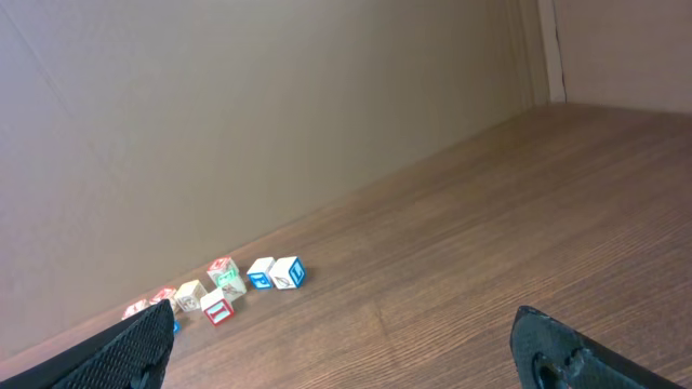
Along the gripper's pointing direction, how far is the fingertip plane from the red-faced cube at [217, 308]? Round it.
Approx. 27 cm.
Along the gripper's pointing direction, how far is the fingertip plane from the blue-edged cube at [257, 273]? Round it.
Approx. 31 cm.
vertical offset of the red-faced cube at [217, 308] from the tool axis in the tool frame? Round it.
Down 25 cm.
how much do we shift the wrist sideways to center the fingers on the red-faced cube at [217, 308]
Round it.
Left 16 cm.
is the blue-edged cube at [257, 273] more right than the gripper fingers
Nope.
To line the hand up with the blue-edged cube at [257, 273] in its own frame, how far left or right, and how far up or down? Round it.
Left 12 cm and down 22 cm.
